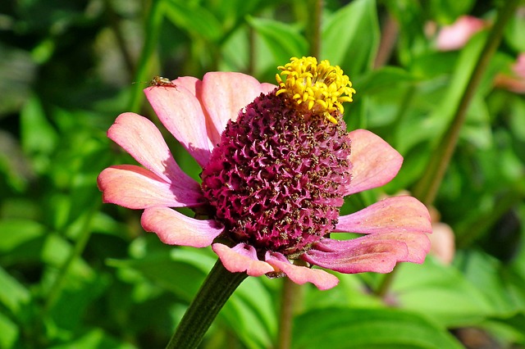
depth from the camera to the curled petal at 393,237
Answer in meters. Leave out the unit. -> 0.197
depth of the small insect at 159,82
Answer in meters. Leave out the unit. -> 0.212
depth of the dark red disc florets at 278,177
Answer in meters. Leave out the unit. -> 0.204
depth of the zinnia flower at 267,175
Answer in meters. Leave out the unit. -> 0.205
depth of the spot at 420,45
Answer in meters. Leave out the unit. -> 0.312
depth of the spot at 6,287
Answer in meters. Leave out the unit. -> 0.271
